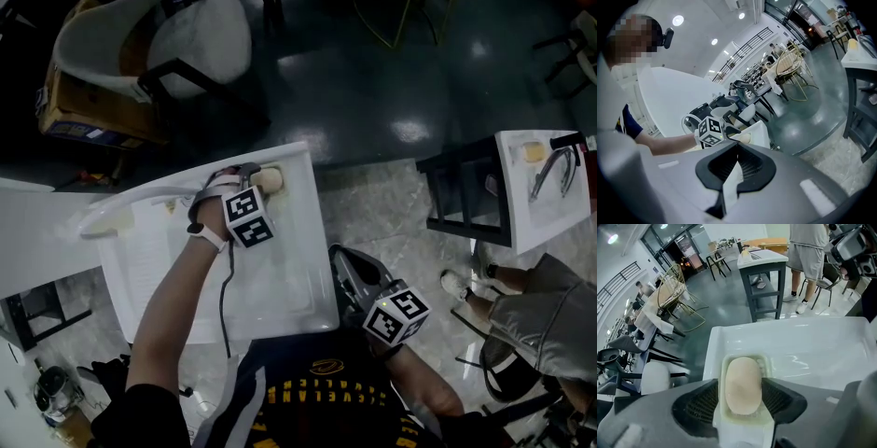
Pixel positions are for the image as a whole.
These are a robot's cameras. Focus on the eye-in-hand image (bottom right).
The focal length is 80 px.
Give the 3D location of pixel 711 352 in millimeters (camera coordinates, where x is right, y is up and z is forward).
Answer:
(-56, -35, 161)

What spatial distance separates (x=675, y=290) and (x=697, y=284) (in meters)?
1.765

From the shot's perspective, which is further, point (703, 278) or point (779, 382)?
point (703, 278)

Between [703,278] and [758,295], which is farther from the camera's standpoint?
[703,278]

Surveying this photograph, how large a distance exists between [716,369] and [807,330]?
20.2cm

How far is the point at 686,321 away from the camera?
4.152 ft

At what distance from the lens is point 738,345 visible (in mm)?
158

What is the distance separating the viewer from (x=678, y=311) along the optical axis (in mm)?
1633

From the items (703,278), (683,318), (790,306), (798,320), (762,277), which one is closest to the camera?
(798,320)

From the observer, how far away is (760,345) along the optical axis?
0.485 ft

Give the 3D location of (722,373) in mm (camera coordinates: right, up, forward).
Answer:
(-27, -68, 131)

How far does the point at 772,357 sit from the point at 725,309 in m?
1.061

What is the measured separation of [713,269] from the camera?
2.709 meters

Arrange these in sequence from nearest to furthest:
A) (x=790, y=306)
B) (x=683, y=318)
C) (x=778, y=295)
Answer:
1. (x=778, y=295)
2. (x=790, y=306)
3. (x=683, y=318)

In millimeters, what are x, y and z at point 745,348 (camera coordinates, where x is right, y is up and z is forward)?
(16, -25, 152)

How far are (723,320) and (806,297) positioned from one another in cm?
127.0

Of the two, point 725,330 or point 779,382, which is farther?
point 725,330

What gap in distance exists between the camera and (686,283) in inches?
119.90

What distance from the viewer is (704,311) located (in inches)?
47.89

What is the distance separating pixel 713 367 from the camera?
14.3cm

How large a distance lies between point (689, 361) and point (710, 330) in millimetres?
456

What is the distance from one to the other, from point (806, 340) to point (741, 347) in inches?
5.25

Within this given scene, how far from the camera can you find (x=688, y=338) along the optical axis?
1.025 m
